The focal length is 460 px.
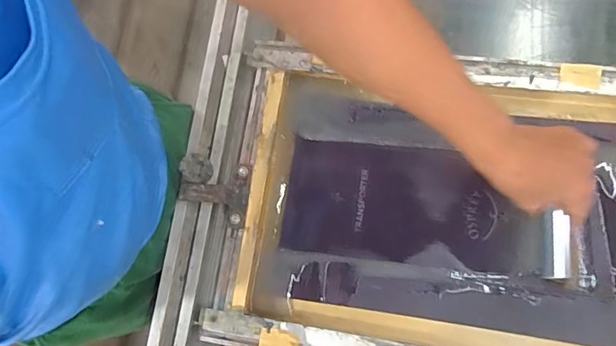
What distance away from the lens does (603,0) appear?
592 millimetres

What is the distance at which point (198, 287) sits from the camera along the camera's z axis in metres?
0.59

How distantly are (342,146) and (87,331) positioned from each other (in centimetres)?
38.6

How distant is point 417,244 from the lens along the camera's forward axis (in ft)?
1.85

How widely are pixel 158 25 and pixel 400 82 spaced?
4.599ft

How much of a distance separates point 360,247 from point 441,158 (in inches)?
5.99

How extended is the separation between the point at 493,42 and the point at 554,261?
1.011 ft

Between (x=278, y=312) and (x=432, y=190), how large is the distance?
9.69 inches

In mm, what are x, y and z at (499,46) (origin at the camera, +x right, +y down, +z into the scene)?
(254, -166, 606)

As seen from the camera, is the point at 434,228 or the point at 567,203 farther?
the point at 434,228

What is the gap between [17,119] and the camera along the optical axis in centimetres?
21.6

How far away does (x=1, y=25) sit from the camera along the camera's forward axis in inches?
8.16

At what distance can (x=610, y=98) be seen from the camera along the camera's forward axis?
0.55 m

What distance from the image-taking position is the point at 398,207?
58.1 cm

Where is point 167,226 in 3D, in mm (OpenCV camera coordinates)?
(-177, 69, 590)

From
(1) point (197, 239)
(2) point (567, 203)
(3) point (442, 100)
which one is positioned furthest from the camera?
(1) point (197, 239)

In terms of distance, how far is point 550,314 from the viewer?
0.52m

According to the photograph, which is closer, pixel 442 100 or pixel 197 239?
pixel 442 100

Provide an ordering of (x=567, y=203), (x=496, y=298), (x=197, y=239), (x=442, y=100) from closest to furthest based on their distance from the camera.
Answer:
(x=442, y=100)
(x=567, y=203)
(x=496, y=298)
(x=197, y=239)

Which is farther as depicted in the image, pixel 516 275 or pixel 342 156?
pixel 342 156

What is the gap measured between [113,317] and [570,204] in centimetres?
53.5

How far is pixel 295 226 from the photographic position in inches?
23.36

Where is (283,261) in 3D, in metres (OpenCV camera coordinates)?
(-0.030, 0.113, 0.585)
